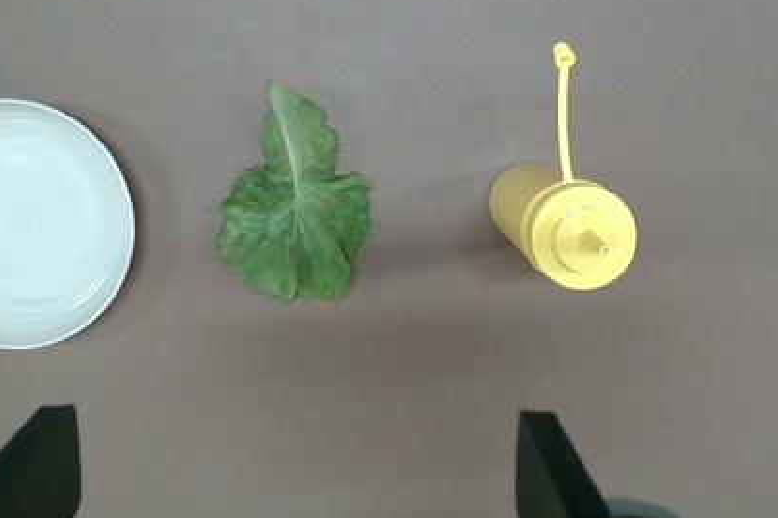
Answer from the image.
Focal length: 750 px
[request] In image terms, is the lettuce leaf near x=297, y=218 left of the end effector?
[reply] Yes.
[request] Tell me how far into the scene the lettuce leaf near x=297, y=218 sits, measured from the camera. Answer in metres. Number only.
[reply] 0.578
